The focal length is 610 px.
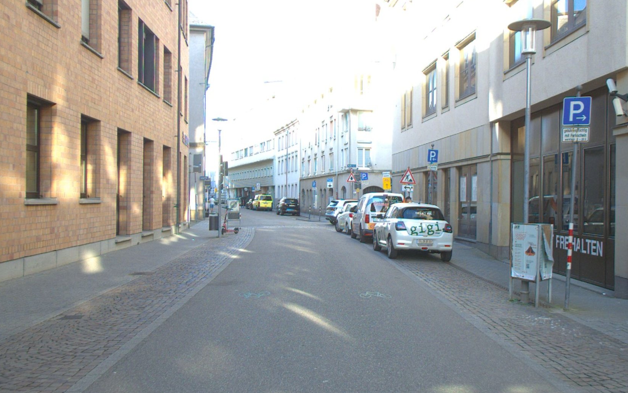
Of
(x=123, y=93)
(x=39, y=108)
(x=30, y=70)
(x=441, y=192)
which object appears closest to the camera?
(x=30, y=70)

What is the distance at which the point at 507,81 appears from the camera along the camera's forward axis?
57.8 ft

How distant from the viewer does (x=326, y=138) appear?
54652 millimetres

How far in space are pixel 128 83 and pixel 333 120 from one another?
33117 mm

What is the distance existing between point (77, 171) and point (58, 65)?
2.55 meters

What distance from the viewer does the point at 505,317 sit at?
8.30m

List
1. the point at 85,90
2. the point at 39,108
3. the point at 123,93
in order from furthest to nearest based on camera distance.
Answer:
the point at 123,93 > the point at 85,90 > the point at 39,108

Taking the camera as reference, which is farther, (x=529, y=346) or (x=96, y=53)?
(x=96, y=53)

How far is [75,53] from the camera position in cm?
1489

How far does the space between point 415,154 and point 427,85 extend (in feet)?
10.9

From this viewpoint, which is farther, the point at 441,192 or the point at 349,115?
the point at 349,115

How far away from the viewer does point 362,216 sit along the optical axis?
23085mm

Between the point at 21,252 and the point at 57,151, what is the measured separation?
8.78ft

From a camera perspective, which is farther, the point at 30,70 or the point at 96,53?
the point at 96,53

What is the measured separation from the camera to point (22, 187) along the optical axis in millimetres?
12173

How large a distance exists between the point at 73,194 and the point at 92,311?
660cm

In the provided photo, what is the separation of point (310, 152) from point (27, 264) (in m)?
49.7

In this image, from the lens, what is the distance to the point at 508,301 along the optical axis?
32.3 feet

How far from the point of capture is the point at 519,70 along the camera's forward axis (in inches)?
659

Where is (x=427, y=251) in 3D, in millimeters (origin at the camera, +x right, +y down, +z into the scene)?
(3055, 1411, 16371)

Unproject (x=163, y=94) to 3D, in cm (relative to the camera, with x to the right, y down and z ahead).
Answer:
(-585, -378, 2405)

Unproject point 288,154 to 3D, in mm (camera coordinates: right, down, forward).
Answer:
(-3114, -4820, 74638)

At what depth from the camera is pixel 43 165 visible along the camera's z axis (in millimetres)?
13850
